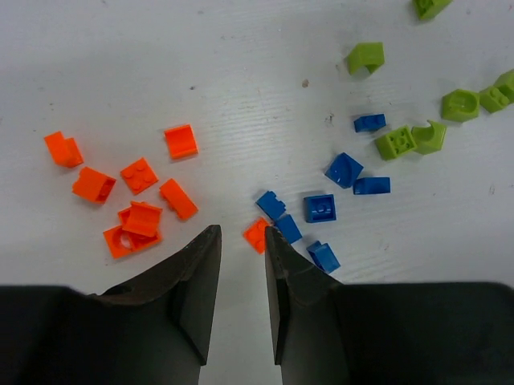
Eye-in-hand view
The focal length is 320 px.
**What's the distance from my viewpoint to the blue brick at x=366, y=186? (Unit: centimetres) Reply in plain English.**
The blue brick at x=366, y=186 appears at a camera distance of 18.5 centimetres.

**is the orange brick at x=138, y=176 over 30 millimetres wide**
no

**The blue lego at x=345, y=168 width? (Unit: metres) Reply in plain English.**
From the image, the width of the blue lego at x=345, y=168 is estimated at 0.017 metres.

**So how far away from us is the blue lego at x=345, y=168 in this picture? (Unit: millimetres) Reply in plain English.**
The z-distance from the camera to the blue lego at x=345, y=168 is 193 millimetres.

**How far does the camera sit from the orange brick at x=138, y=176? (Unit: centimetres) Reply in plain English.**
Relative to the camera, the orange brick at x=138, y=176 sits at a depth of 18.1 centimetres.

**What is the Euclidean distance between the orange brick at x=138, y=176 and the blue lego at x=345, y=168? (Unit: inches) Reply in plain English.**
A straight line from the orange brick at x=138, y=176 to the blue lego at x=345, y=168 would be 4.9 inches long.

